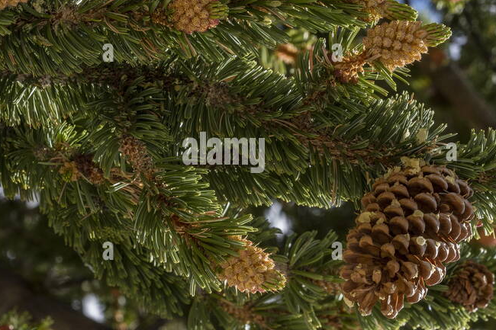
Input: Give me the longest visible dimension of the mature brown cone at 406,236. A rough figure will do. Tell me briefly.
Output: Around 3 inches long.
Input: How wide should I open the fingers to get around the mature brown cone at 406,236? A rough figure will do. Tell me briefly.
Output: Approximately 2 inches.
